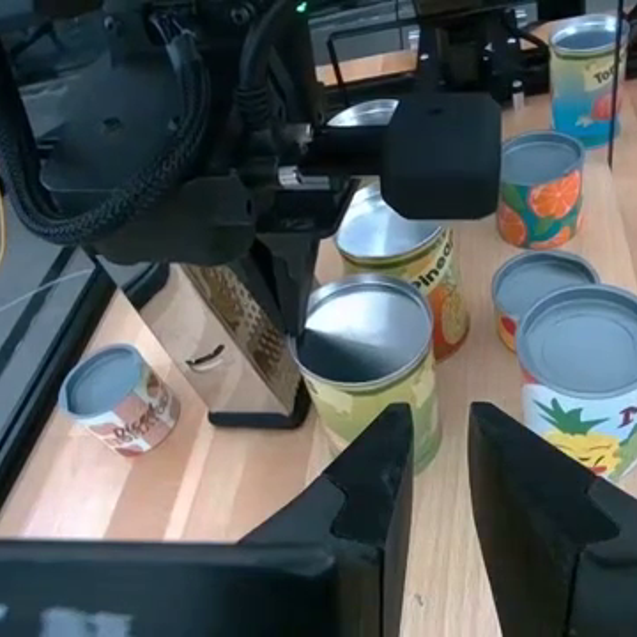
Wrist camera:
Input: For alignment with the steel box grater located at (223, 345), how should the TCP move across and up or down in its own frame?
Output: Left by 11.1 centimetres, then down by 8.0 centimetres.
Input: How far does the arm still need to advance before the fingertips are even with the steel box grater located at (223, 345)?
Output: 23.6 centimetres.
